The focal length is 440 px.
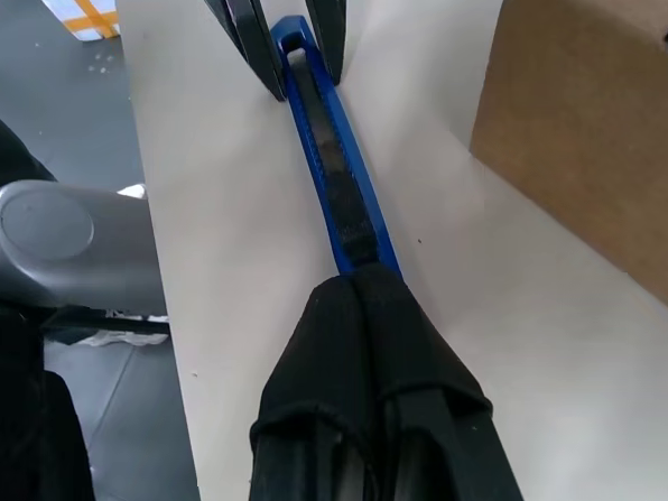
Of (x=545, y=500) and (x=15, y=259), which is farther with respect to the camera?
(x=15, y=259)

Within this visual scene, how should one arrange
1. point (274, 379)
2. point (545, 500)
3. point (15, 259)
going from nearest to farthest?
point (274, 379) < point (545, 500) < point (15, 259)

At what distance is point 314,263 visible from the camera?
0.417 feet

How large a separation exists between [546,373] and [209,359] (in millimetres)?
89

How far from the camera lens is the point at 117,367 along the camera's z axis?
2.815 feet

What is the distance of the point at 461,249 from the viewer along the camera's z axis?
0.396 feet

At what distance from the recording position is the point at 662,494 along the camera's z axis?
0.094m

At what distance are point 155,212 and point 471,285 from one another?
104 mm

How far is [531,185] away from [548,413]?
0.057 m

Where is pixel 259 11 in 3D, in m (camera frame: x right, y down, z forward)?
(-0.022, -0.071, 0.130)

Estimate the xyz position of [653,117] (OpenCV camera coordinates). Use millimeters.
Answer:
(54, -22, 73)

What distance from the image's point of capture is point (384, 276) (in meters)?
0.082

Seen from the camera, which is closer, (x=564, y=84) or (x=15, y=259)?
(x=564, y=84)

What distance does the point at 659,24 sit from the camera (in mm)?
64

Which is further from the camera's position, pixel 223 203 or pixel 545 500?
pixel 223 203

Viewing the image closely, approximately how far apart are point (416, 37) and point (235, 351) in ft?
0.393

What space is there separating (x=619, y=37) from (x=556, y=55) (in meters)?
0.012

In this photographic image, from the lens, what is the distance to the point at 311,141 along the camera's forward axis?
135 millimetres

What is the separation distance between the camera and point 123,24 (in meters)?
0.185

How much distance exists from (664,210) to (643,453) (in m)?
0.055

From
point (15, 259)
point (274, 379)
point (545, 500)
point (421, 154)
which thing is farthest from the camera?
point (15, 259)

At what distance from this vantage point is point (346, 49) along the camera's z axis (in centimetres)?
15.6

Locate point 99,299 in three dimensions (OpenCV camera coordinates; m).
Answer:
(-0.177, 0.037, 0.326)
